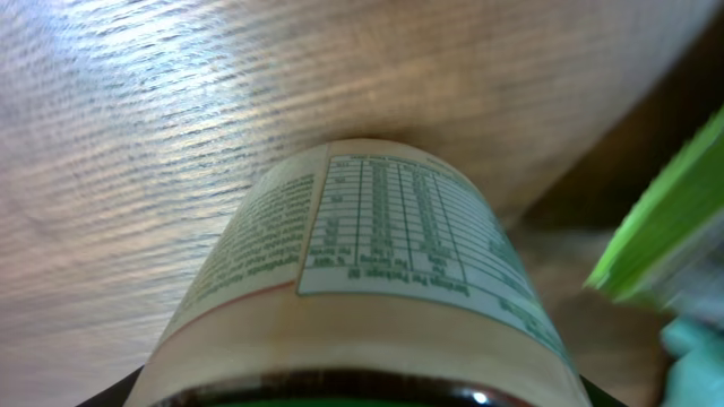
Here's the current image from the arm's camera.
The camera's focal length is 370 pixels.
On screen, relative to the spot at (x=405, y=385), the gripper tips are higher.
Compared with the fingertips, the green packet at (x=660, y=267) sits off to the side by 0.067 meters right.
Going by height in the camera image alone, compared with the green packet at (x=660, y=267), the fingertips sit lower.
